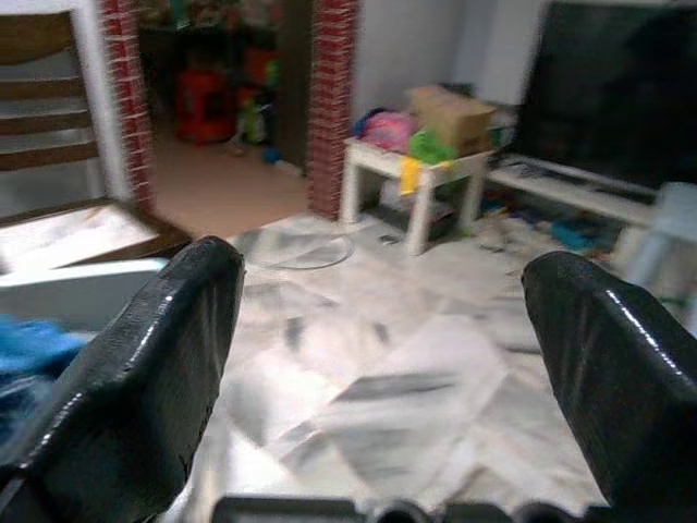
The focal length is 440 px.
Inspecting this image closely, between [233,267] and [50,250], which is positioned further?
[50,250]

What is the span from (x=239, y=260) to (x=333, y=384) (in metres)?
1.14

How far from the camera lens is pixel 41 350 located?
0.967 ft

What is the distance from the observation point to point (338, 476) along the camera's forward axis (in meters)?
0.96

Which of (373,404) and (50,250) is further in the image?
(373,404)

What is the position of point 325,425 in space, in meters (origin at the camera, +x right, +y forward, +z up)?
(-0.056, 1.075, -0.403)

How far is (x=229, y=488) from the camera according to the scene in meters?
0.92

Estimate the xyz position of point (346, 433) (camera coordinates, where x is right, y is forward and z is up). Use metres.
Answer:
(-0.003, 1.061, -0.416)

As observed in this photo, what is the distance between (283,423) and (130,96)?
94.8 cm

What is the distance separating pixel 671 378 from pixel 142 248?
0.99m

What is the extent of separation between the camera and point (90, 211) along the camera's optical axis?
41.78 inches

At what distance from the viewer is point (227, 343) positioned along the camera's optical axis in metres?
0.10

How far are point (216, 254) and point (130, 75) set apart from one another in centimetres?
131.6

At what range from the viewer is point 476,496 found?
37.49 inches

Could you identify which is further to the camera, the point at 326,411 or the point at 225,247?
the point at 326,411

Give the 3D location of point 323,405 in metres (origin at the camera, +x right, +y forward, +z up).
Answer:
(-0.061, 1.126, -0.372)

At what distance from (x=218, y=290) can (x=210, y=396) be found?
3.1 centimetres

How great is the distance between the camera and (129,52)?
3.808 ft

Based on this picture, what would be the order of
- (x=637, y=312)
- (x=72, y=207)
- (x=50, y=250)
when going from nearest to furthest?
(x=637, y=312)
(x=50, y=250)
(x=72, y=207)

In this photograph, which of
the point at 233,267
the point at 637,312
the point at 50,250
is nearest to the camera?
the point at 637,312

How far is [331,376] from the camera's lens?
1213mm

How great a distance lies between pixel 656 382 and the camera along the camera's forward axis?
6.3 centimetres

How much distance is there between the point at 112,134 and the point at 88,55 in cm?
19.4
